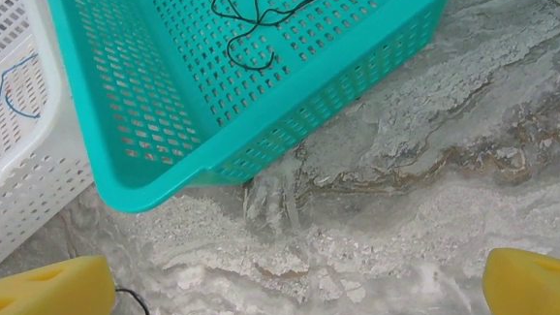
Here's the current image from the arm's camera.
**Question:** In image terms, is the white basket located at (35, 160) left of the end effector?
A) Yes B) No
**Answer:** A) Yes

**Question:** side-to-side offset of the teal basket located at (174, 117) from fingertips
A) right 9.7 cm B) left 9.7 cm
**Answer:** B) left 9.7 cm

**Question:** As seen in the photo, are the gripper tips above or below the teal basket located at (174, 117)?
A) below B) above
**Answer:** A) below

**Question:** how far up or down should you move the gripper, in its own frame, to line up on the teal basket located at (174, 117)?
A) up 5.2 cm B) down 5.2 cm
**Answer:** B) down 5.2 cm

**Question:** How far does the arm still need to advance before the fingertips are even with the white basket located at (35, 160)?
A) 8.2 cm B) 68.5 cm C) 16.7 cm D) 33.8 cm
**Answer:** C) 16.7 cm

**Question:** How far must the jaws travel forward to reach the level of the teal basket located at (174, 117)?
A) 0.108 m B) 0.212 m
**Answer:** B) 0.212 m

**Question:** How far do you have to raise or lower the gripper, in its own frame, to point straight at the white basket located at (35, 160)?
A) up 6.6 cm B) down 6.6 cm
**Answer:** B) down 6.6 cm

